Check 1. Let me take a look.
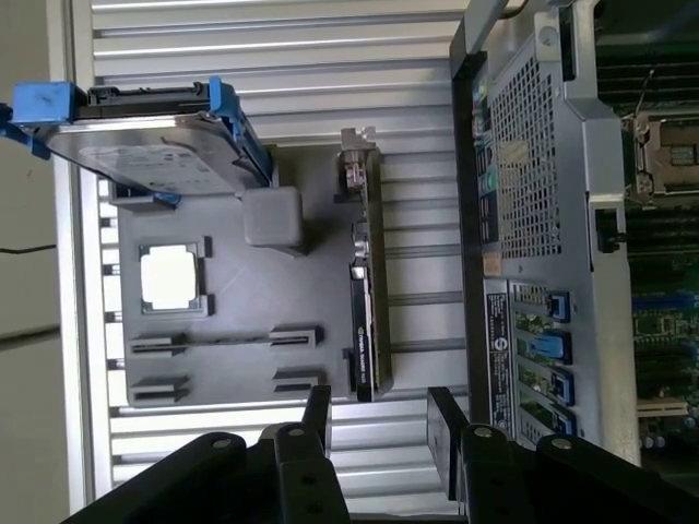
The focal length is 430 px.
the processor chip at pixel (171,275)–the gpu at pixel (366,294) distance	0.16 m
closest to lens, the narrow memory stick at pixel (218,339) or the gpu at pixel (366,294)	the gpu
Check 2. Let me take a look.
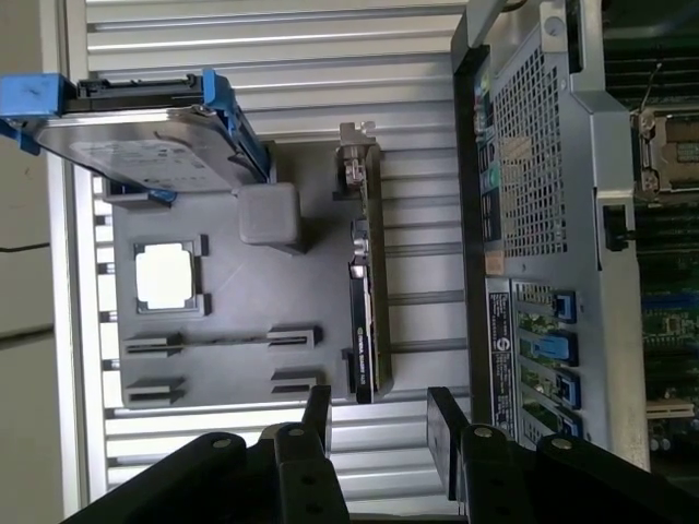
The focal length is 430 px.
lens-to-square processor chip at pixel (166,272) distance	0.33 m
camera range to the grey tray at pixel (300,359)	0.34 m
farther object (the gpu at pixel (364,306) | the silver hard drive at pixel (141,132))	the gpu
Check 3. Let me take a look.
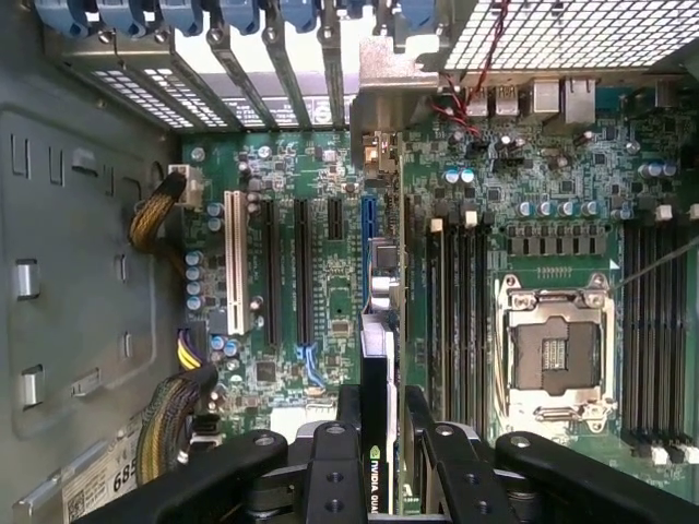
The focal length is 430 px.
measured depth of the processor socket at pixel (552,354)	0.27 m
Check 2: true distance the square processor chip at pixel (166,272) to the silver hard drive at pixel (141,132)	0.14 m
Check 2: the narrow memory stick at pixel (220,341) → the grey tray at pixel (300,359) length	0.06 m
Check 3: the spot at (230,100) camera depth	0.21 m
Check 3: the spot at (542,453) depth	0.10 m
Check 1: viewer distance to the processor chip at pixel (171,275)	0.34 m
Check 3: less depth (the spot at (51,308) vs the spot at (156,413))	the spot at (51,308)
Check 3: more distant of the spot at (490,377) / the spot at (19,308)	the spot at (490,377)
